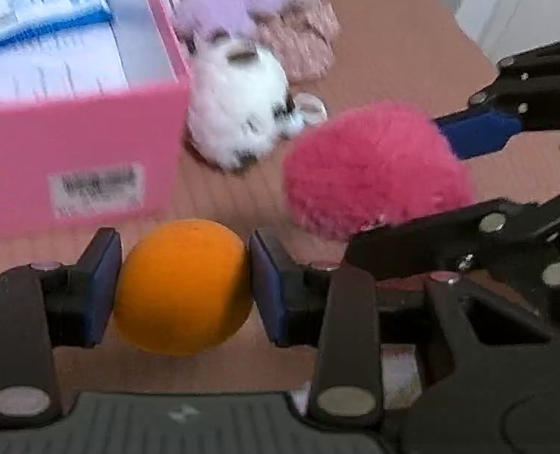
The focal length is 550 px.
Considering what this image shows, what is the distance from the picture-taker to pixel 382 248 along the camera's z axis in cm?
16.4

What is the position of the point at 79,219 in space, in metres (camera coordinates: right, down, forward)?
(-0.111, -0.002, 0.295)

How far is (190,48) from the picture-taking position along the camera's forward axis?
0.409 metres

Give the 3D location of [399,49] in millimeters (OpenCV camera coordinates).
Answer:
(115, -159, 489)

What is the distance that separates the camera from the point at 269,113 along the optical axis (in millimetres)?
325

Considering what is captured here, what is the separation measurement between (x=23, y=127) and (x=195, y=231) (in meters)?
0.123

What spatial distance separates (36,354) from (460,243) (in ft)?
0.383

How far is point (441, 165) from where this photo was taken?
0.573 feet

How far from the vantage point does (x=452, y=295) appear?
0.312ft

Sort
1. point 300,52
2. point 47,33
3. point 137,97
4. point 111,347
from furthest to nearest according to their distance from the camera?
point 300,52, point 47,33, point 111,347, point 137,97

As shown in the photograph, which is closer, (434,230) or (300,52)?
(434,230)

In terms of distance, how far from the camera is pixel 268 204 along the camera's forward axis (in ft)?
1.160

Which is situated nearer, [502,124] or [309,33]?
[502,124]

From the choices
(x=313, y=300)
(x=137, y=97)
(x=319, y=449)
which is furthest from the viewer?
(x=137, y=97)

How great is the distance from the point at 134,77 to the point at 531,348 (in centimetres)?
32.0

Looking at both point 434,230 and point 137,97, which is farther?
point 137,97

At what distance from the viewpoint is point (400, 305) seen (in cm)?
10.3

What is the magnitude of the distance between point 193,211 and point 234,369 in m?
0.102

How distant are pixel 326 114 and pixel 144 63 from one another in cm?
15.5

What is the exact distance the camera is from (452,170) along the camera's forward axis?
17.6 centimetres

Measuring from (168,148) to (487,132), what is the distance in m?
0.152

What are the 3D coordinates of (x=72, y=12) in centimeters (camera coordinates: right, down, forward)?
(-15.5, -15.9, 37.3)

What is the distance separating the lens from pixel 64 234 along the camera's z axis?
301 millimetres
